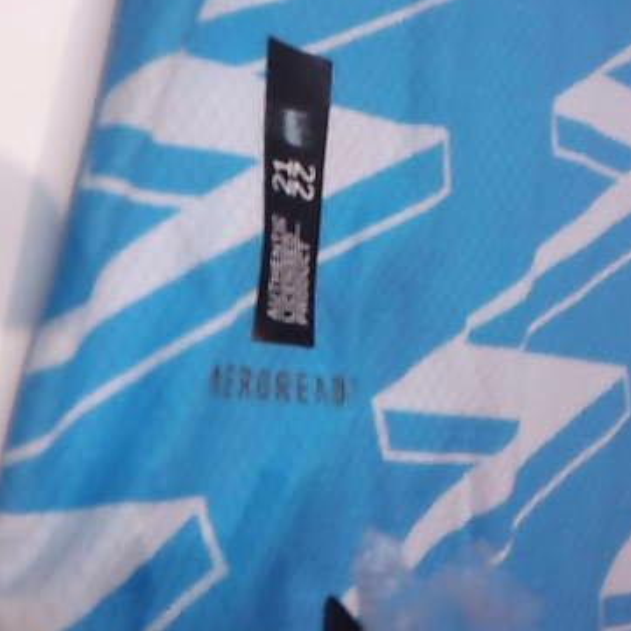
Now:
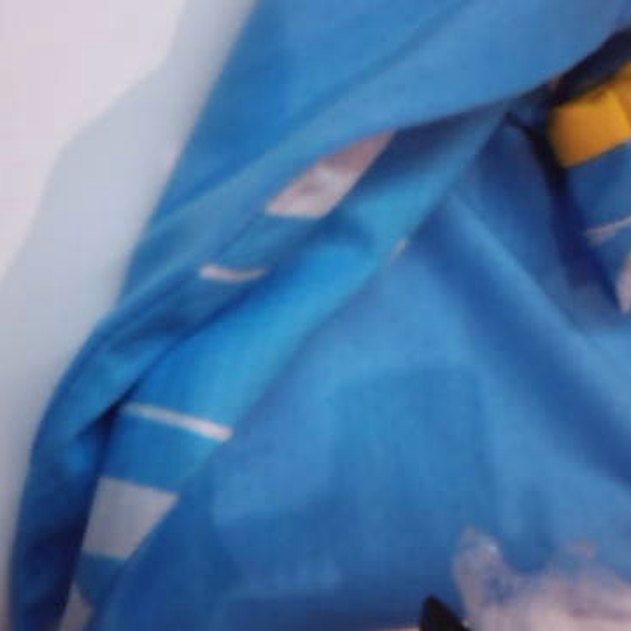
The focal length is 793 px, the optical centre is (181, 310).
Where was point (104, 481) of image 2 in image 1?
moved
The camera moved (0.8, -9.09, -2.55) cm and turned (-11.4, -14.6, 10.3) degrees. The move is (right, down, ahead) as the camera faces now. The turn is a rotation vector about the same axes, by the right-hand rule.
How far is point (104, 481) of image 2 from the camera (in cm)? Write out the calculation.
Same point in image 1: it moved, so can't triangulate
Estimated depth ≈ 11.9 cm
